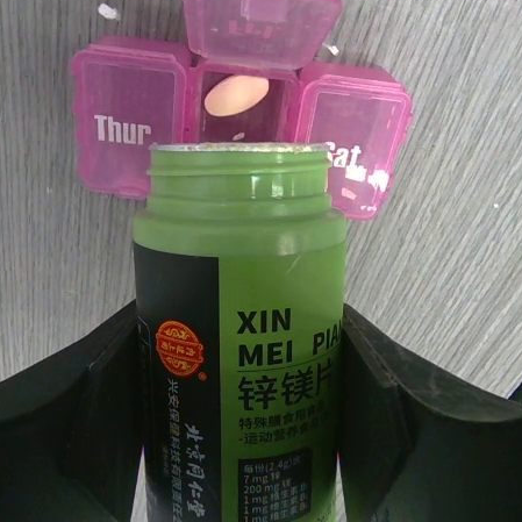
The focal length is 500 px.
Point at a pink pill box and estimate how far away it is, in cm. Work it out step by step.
Pixel: (133, 120)
Edge pixels: (74, 78), (410, 108)
Apparent span = sqrt((410 - 74)**2 + (108 - 78)**2) = 337 px
Real span ~ 8.4 cm
Distance = focal length * real span / apparent span = 500 * 8.4 / 337 = 12.5 cm
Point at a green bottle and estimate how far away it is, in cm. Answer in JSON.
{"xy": [238, 224], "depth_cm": 9.3}
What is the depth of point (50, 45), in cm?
13.9
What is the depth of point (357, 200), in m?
0.14
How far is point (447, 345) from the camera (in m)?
0.21
